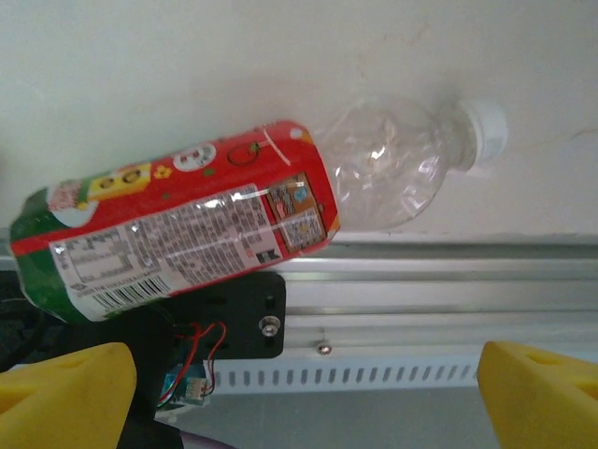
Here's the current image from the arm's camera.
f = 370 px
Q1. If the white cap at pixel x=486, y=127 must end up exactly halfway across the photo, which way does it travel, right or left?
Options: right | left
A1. left

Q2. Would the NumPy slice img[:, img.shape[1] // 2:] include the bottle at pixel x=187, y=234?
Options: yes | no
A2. no

